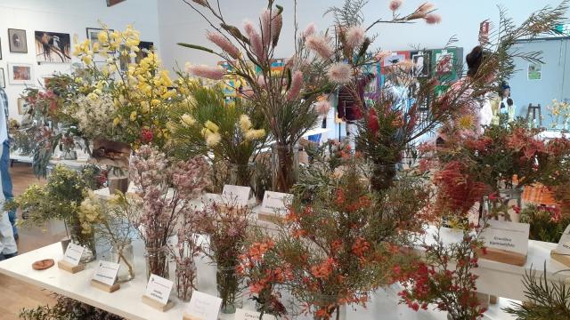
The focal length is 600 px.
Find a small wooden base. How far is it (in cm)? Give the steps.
Position in the image: (503, 256)
Endpoints: (476, 252), (525, 260)
Apparent size = √((525 − 476)² + (260 − 252)²) = 50 px
Real size ≈ 11.6 cm
Depth = focal length × real size / apparent size = 600 × 11.6 / 50 = 139.2 cm
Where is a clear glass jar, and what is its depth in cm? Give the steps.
Position in the image: (229, 289)
Endpoints: (224, 267), (232, 313)
Apparent size = √((232 − 224)² + (313 − 267)²) = 47 px
Real size ≈ 12.5 cm
Depth = focal length × real size / apparent size = 600 × 12.5 / 47 = 159.6 cm
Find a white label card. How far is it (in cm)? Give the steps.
Position in the image: (507, 236)
Endpoints: (482, 233), (527, 239)
Apparent size = √((527 − 482)² + (239 − 233)²) = 45 px
Real size ≈ 10.7 cm
Depth = focal length × real size / apparent size = 600 × 10.7 / 45 = 142.7 cm
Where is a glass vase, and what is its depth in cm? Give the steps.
Position in the image: (284, 167)
Endpoints: (282, 192), (285, 145)
Apparent size = √((285 − 282)² + (192 − 145)²) = 47 px
Real size ≈ 13.7 cm
Depth = focal length × real size / apparent size = 600 × 13.7 / 47 = 174.9 cm
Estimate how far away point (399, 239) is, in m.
1.37
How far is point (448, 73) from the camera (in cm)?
157.1
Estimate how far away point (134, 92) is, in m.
2.03
